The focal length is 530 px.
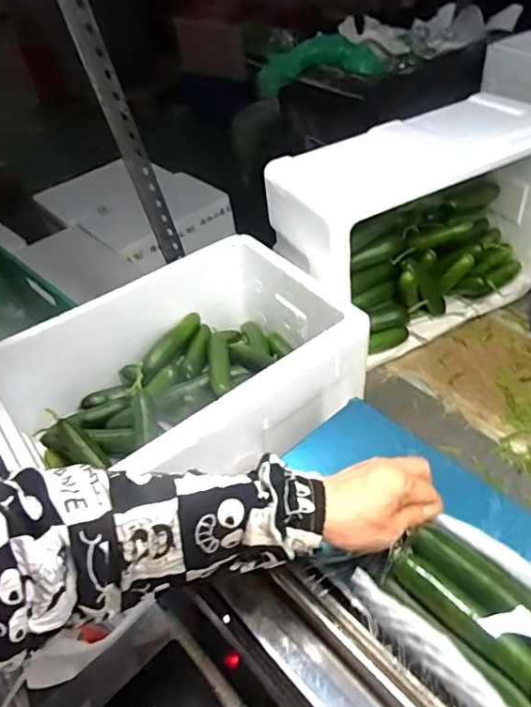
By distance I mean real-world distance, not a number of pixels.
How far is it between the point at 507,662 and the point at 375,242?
0.606 meters

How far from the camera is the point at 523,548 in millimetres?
453

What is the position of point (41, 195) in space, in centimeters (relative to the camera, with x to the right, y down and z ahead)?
(-82.8, -58.1, 202.7)

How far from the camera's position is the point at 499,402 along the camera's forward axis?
0.797 metres

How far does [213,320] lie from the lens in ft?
2.851

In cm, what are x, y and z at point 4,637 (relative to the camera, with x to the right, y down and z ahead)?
(-14.8, 16.2, 29.5)

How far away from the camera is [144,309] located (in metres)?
0.776

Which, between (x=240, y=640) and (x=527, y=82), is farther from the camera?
(x=527, y=82)

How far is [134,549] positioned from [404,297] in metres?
0.609

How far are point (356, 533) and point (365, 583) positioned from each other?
1.80 inches

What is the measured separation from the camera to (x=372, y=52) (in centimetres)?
155.9

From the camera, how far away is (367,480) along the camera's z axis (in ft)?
1.366

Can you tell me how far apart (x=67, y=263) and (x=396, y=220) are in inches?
48.91

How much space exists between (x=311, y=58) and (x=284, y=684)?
1.518 meters

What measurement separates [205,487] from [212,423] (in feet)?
0.588

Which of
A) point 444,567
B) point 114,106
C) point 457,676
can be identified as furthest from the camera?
point 114,106

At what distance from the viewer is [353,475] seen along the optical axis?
0.426 m

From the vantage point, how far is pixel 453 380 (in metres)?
0.837

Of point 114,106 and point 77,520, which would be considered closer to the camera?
point 77,520

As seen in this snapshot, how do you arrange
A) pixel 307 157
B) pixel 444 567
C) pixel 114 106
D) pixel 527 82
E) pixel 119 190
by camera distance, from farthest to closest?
pixel 119 190 > pixel 527 82 > pixel 307 157 > pixel 114 106 > pixel 444 567

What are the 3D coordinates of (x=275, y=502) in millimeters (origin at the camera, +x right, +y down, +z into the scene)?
(8, 109, 375)

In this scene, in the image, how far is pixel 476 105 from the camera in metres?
0.867
